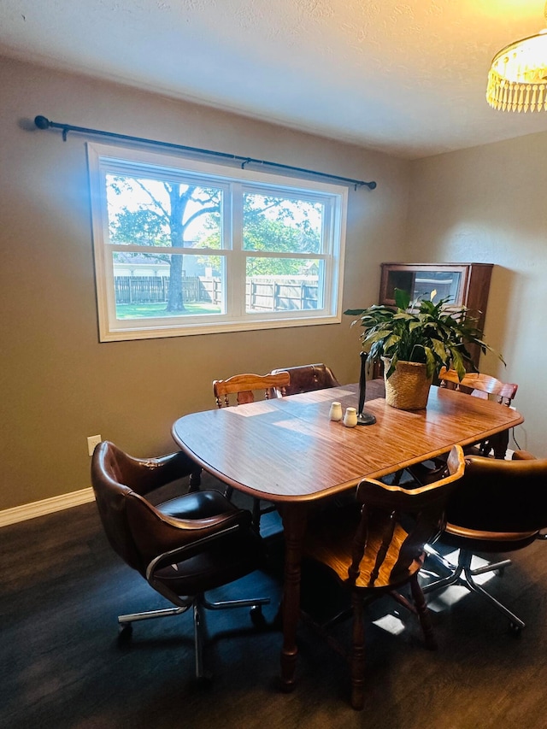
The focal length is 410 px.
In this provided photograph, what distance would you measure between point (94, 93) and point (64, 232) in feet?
2.60

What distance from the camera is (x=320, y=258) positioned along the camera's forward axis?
357 cm

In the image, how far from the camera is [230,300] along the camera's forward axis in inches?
124

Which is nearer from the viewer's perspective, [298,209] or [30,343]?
[30,343]

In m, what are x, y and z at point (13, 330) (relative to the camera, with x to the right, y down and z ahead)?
(-1.44, -0.19, 2.29)

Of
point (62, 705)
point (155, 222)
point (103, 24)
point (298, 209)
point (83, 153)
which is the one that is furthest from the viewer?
point (298, 209)

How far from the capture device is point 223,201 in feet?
9.87

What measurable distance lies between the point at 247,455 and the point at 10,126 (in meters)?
2.09

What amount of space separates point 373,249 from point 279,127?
4.41ft

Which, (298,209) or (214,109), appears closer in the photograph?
(214,109)

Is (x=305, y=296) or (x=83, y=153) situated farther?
(x=305, y=296)

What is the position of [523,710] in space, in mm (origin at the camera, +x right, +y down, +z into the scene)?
(866, 1198, 1428)

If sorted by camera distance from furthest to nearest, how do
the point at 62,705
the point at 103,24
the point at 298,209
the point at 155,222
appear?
the point at 298,209 → the point at 155,222 → the point at 103,24 → the point at 62,705

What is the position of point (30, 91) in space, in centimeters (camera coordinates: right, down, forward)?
(-127, -143, 215)

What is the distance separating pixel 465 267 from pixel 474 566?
7.00 ft

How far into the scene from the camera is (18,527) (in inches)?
93.7

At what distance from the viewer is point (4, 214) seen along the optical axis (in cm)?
218

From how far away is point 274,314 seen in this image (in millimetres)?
3383

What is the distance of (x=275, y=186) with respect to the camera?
3.17m

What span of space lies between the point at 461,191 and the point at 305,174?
1364 mm

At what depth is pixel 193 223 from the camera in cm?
291

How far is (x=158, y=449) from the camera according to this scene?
2.92 meters

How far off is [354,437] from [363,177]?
2674 millimetres
